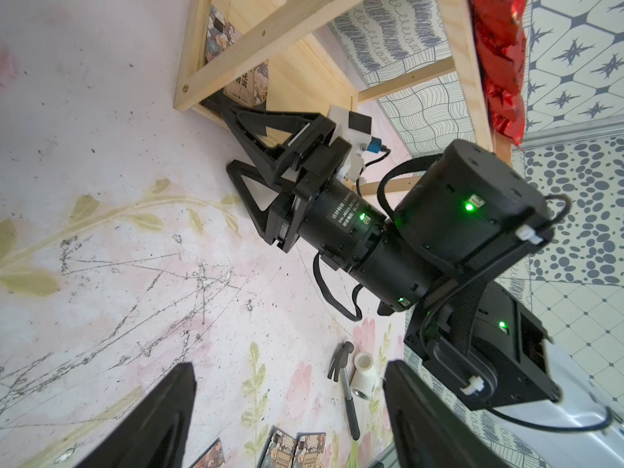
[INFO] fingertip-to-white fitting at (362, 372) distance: 42 centimeters
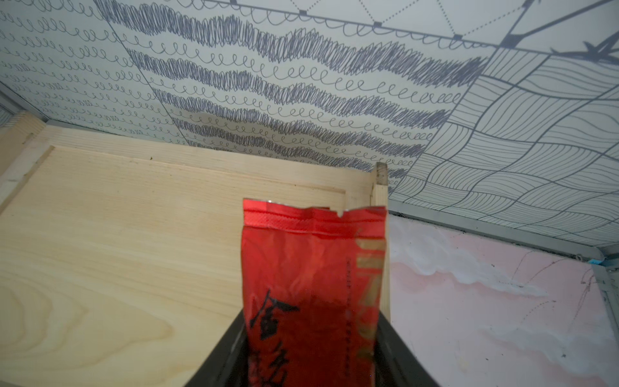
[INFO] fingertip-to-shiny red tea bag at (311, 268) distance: 4 centimeters
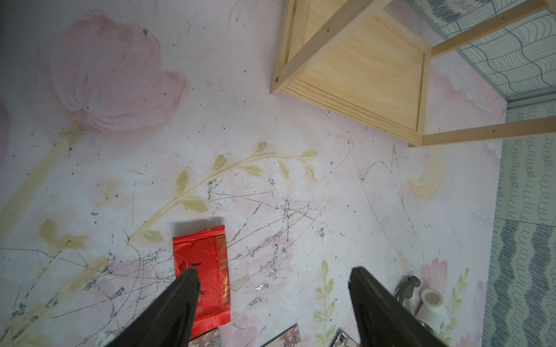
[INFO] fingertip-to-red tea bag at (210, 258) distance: 14 centimeters
